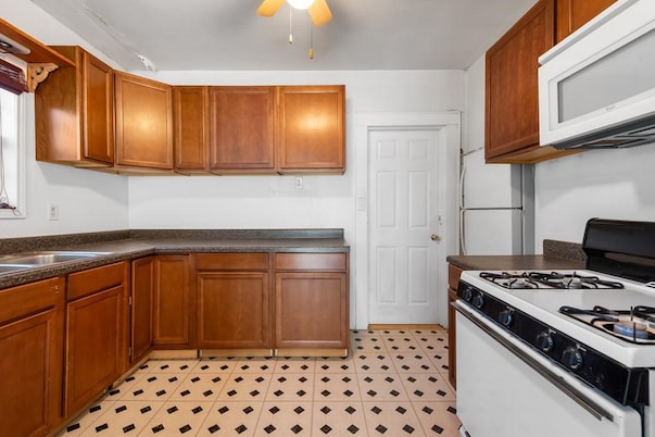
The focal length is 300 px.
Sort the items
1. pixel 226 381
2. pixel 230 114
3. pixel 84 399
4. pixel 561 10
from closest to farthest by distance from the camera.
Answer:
pixel 561 10, pixel 84 399, pixel 226 381, pixel 230 114

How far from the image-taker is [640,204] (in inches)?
55.0

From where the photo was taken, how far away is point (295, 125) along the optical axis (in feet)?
8.37

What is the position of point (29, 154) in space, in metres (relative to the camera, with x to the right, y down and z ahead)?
(-2.00, -0.43, 1.95)

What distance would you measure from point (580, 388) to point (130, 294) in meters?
2.40

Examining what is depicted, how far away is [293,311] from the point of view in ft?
7.73

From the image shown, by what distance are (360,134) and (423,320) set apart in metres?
1.97

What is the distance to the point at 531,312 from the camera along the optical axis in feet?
3.23

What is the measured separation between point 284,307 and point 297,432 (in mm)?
886

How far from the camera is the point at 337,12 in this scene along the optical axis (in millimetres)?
2030

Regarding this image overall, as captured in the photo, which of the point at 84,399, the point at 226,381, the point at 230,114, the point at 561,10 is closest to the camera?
the point at 561,10

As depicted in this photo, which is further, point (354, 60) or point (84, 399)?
point (354, 60)

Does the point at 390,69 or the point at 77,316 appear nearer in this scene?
the point at 77,316

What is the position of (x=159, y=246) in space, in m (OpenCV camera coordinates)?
(-1.33, 0.22, 2.32)

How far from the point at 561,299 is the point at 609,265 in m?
0.63

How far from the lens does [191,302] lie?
2.34 metres

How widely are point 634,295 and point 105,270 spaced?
2.63 meters

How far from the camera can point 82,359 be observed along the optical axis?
1.64m

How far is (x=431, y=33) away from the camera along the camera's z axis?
90.9 inches

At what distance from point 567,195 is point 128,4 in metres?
3.08

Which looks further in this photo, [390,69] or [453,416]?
[390,69]

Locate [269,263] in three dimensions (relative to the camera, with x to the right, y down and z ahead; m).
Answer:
(-0.46, 0.35, 2.33)

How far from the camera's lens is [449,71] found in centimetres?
292
